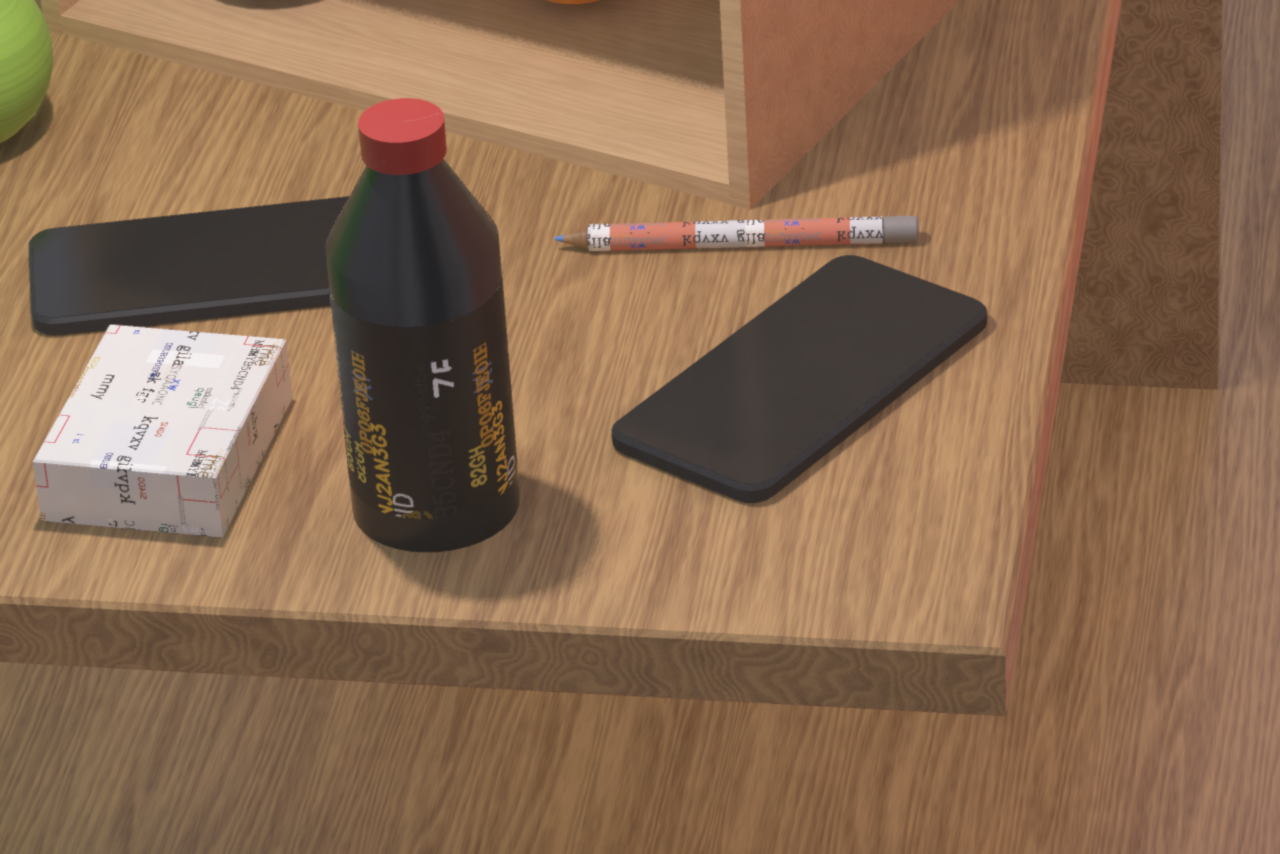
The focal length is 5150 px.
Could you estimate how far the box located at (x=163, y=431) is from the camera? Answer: 188 cm or so.
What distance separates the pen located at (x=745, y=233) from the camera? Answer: Maybe 200 cm.
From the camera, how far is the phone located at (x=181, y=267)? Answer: Approximately 200 cm.
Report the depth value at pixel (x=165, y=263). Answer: The depth is 201 cm.
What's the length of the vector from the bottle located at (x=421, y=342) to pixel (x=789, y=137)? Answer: About 29 cm.
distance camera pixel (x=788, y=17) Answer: 202 cm from the camera.
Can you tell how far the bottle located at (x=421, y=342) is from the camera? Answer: Close to 180 cm.
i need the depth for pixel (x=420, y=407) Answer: The camera is 182 cm from pixel (x=420, y=407).
